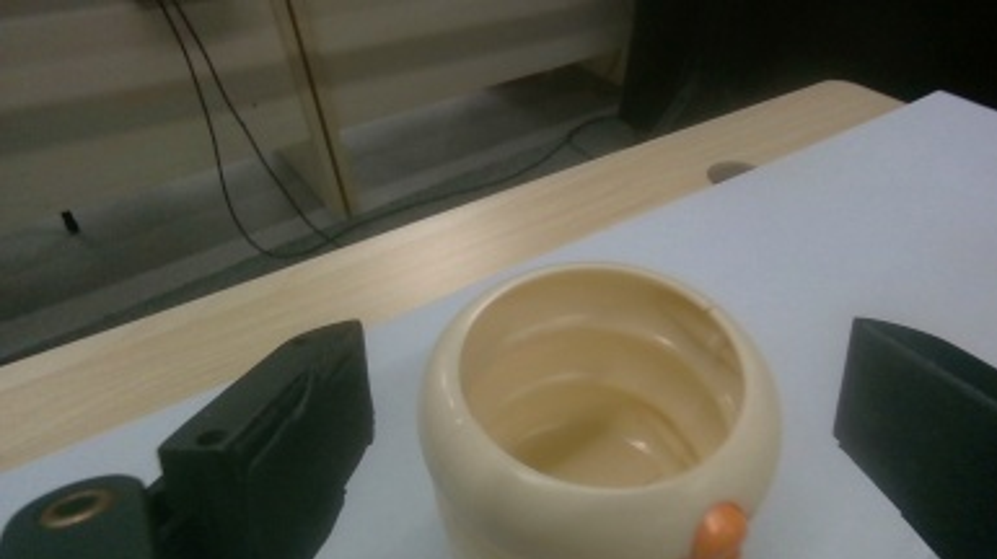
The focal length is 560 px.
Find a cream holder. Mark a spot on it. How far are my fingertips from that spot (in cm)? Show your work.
Where the fingertips would meet: at (596, 348), depth: about 11.4 cm
Cream holder: at (599, 425), depth: about 23.9 cm
Ahead = object depth - fingertip depth = 23.9 - 11.4 = 12.5 cm
Right of the fingertips: about 1.2 cm
Down from the fingertips: about 4.1 cm
Straight-line distance = sqrt(ahead^2 + right^2 + down^2) = sqrt(12.5^2 + 1.2^2 + 4.1^2) = 13.2 cm
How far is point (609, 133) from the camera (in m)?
1.920
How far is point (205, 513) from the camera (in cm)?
6.0
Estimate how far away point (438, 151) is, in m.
1.807
